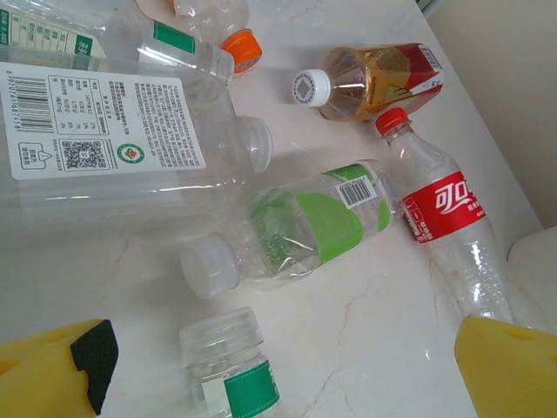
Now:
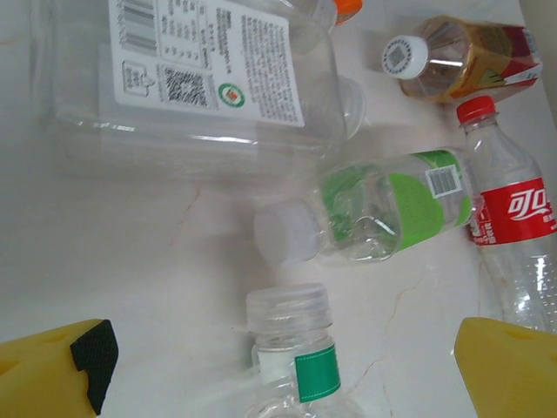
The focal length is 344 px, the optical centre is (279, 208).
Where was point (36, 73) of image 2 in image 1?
out of view
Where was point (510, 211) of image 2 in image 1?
[437, 206]
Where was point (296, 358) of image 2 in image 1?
[225, 380]
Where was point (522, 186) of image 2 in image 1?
[443, 182]
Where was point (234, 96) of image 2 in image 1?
[134, 153]
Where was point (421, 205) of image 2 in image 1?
[335, 217]
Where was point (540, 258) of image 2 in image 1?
[474, 244]
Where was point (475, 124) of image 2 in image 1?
[395, 134]
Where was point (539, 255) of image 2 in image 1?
[472, 242]
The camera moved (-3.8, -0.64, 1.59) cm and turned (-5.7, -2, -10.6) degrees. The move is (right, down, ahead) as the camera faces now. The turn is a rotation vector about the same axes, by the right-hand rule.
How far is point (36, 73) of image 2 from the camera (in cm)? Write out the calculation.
In image 1: out of view, so can't triangulate
Depth by eye ≈ 15.5 cm
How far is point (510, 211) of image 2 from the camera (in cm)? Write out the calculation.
In image 1: (437, 206)
Lens distortion: small
Without the rotation = (437, 206) rotated by (5.7, 2, 10.6) degrees = (453, 202)
Parallax in x = 453 − 510 = -57 px
Pixels from centre = 453 − 279 = 174 px
Depth = (focal length × move right − pixels from centre × move ahead) / parallax = (344 × (-3.8) − 174 × 1.59) / (-57) = (-1307.2 − 276.66) / (-57) = -1583.86 / (-57) = 27.8 cm
